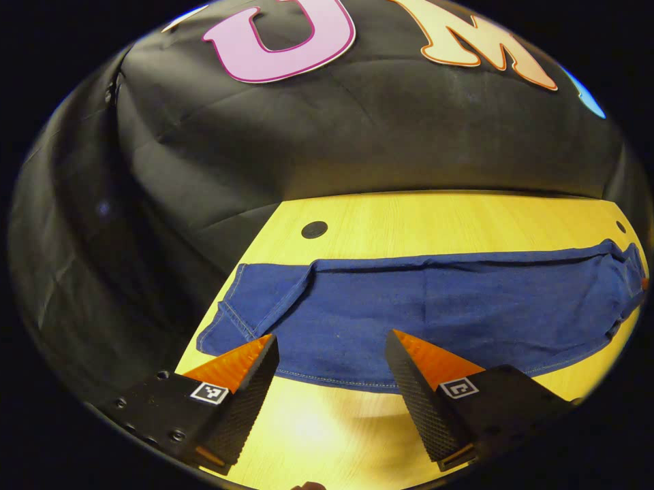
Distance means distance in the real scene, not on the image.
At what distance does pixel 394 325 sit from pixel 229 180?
554 mm

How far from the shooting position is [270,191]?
1.817 feet

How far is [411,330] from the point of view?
218 mm

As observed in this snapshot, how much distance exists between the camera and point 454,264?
259 millimetres

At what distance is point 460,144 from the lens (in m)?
0.328

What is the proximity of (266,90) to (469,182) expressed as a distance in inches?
18.84

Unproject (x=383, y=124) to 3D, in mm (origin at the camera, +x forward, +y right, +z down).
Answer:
(343, 105, -260)

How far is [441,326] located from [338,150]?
0.408 meters

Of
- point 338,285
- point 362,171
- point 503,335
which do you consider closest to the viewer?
point 503,335

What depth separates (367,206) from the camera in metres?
0.445

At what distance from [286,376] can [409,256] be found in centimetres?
24.1

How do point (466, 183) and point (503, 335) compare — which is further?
point (466, 183)

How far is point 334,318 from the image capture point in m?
0.262

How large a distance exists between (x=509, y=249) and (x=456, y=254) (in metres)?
0.108

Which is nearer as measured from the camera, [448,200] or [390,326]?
[390,326]

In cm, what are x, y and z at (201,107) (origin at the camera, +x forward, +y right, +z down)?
(34.3, -28.7, -36.1)

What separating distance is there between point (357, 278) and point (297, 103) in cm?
38.2

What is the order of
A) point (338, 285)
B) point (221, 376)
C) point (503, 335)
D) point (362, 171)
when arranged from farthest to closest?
point (362, 171) → point (338, 285) → point (503, 335) → point (221, 376)

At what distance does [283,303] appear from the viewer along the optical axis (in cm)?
29.6

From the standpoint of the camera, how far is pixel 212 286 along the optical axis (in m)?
0.694

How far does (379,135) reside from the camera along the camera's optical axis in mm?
368

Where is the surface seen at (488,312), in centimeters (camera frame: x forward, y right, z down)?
(19.5, 19.2, 9.0)

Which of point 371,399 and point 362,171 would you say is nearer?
point 371,399
